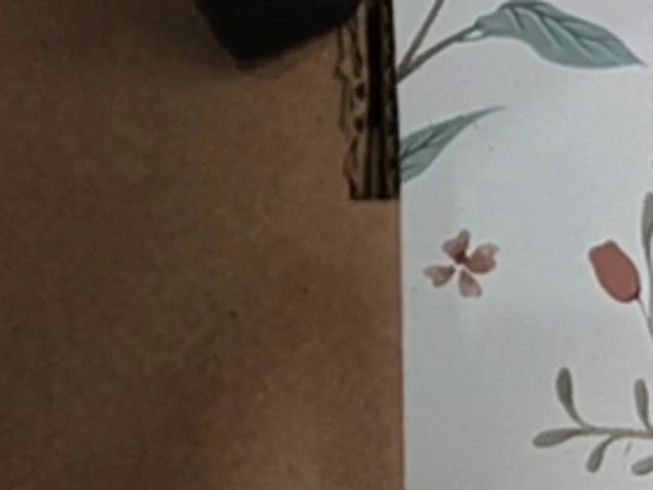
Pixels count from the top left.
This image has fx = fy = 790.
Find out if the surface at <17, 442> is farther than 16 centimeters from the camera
no
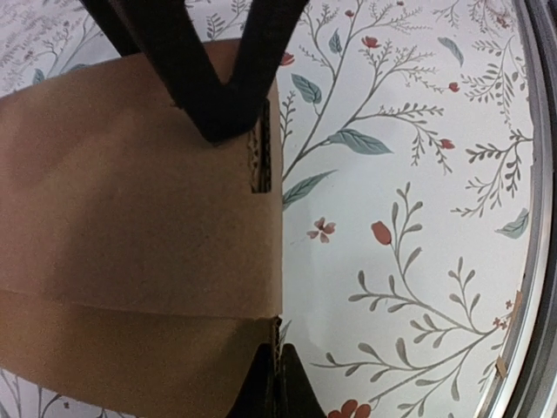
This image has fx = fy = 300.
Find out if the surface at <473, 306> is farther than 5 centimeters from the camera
yes
